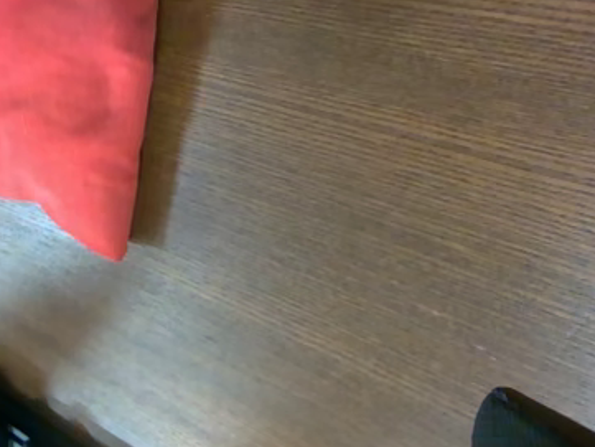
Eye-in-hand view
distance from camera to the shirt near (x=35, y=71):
0.236 meters
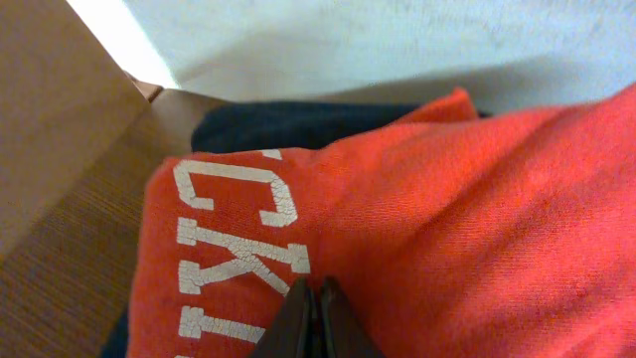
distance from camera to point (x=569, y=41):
0.155 meters
